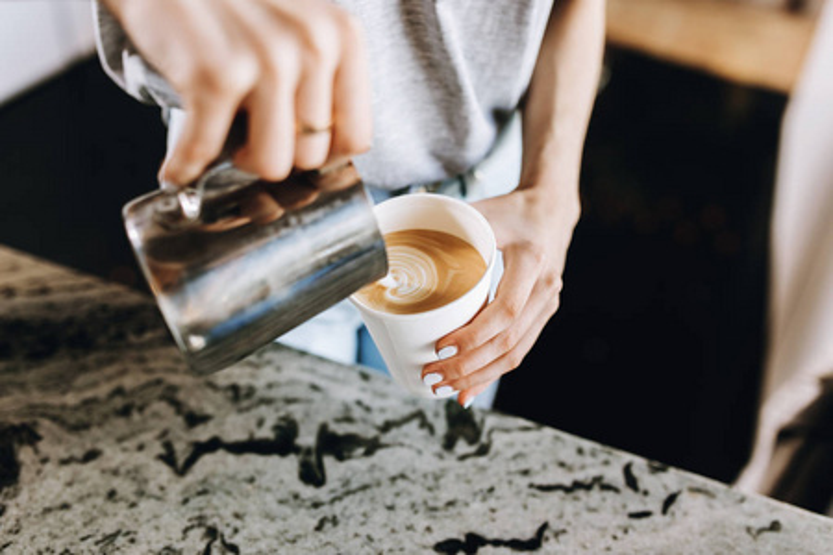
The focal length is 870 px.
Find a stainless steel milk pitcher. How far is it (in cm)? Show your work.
Position in the image: (252, 256)
Endpoints: (149, 282), (376, 224)
Apparent size = sqrt((376 - 149)^2 + (282 - 224)^2) = 234 px
Physical size: about 9.8 cm
Depth = focal length * physical size / apparent size = 870 * 9.8 / 234 = 36.4 cm
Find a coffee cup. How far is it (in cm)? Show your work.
Position in the image: (422, 309)
Endpoints: (398, 383), (448, 197)
Apparent size = sqrt((448 - 398)^2 + (383 - 197)^2) = 193 px
Physical size: about 10.1 cm
Depth = focal length * physical size / apparent size = 870 * 10.1 / 193 = 45.5 cm
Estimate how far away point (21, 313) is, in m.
0.534
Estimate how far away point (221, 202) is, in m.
0.369
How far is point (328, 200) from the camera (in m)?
0.374
